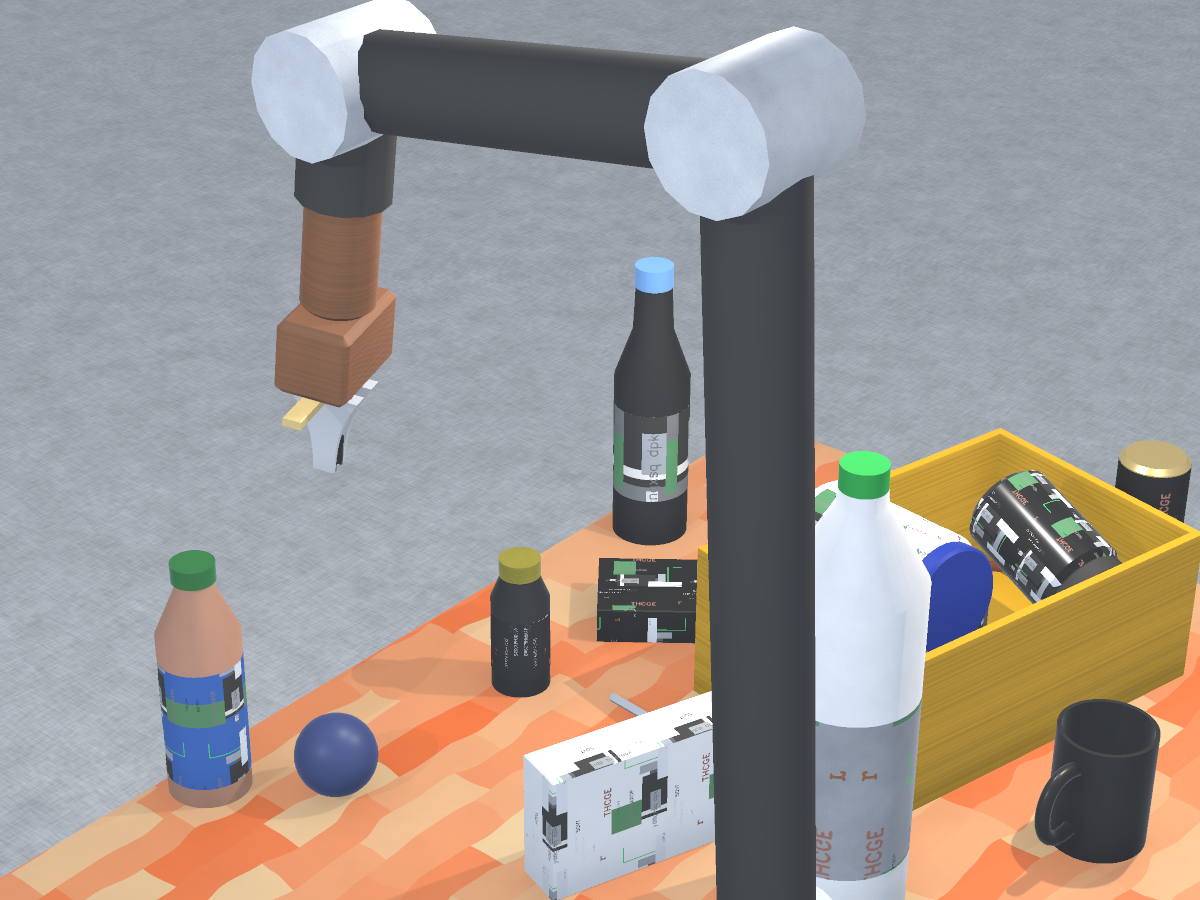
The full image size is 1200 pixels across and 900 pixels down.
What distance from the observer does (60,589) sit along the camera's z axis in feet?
10.38

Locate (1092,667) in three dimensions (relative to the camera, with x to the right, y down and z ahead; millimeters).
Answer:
(345, 152, 1711)

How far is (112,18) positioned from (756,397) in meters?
4.26

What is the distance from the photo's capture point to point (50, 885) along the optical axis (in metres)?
1.57

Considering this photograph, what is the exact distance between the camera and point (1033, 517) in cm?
173.8

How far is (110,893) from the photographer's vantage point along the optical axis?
156.0 centimetres

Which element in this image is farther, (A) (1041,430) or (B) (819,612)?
(A) (1041,430)

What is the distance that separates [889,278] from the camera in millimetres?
4040

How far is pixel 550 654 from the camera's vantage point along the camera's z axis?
1.81 metres

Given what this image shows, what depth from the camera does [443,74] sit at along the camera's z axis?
1.23 m

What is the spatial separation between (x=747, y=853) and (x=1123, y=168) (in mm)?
3381

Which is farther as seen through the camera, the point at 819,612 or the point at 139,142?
the point at 139,142

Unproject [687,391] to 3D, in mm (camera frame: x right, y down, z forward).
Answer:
(68, -46, 1902)

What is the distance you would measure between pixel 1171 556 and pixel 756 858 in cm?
54.9

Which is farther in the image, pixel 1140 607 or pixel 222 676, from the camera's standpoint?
pixel 1140 607

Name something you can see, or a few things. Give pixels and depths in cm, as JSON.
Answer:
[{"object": "bottle", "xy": [866, 684], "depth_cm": 144.4}]

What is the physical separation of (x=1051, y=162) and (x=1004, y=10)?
2.898 ft

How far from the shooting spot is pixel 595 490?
340.5 cm
